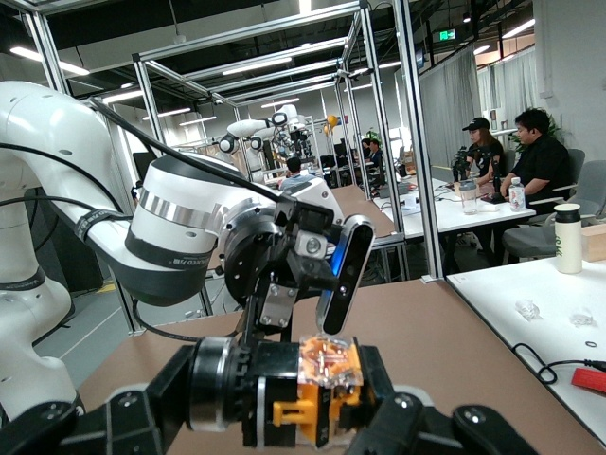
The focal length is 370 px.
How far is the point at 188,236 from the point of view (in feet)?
1.199

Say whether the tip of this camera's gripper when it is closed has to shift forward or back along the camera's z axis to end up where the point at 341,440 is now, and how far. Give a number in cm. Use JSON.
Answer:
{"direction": "back", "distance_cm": 2.4}

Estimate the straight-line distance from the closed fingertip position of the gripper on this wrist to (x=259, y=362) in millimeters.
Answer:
39

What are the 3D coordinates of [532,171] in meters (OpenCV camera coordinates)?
(1.766, -0.450, 2.824)

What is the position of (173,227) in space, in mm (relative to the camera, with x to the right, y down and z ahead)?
(-129, -2, 360)

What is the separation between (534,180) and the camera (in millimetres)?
2748

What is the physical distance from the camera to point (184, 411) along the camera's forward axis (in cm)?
13.4

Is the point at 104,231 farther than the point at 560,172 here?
No

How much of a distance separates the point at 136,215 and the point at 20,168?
0.245 metres

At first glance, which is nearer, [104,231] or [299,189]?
[299,189]

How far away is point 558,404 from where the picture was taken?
0.684 meters

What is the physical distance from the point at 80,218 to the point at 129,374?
34.08 inches

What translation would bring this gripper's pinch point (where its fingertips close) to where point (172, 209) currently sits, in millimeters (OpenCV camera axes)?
(-118, -79, 192)

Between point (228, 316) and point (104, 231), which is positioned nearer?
point (104, 231)

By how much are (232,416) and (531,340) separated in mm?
975

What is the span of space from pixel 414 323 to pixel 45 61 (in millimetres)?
1555

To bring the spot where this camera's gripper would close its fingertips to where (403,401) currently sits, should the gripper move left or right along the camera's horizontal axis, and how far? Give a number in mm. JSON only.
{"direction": "right", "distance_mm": 41}

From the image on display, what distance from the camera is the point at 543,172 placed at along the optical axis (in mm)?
2734

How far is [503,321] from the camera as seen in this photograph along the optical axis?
3.229 ft

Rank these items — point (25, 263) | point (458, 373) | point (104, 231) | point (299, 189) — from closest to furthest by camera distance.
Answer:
point (299, 189) → point (104, 231) → point (25, 263) → point (458, 373)

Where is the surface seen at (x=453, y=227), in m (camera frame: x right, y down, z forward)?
(0.809, -0.005, 2.003)

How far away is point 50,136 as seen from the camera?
0.426m

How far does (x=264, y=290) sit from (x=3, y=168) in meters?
0.415

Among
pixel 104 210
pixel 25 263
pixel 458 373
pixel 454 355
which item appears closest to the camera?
pixel 104 210

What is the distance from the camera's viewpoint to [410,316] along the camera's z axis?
43.86 inches

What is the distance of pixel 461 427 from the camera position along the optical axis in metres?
0.099

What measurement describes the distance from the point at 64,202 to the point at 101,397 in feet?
2.695
